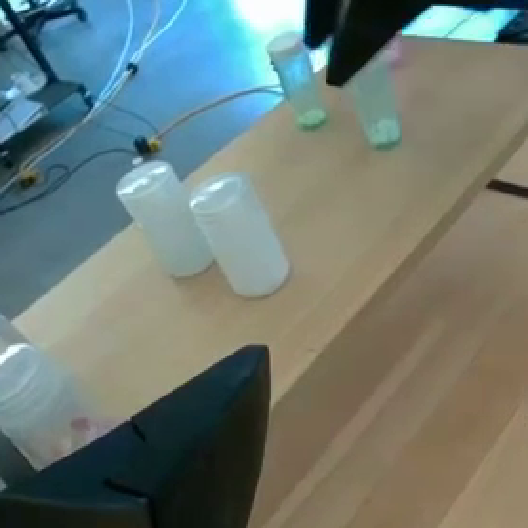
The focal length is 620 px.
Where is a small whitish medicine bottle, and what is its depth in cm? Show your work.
Position in the image: (288, 50)
Endpoints: (280, 34), (317, 126)
Span in the image = √((317 − 280)² + (126 − 34)²) = 99 px
True span ≈ 6.6 cm
Distance from the camera = focal length × true span ÷ span in the image = 620 × 6.6 ÷ 99 = 41.3 cm
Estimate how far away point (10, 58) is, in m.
3.78
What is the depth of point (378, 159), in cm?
39.0
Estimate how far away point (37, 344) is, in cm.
35.1
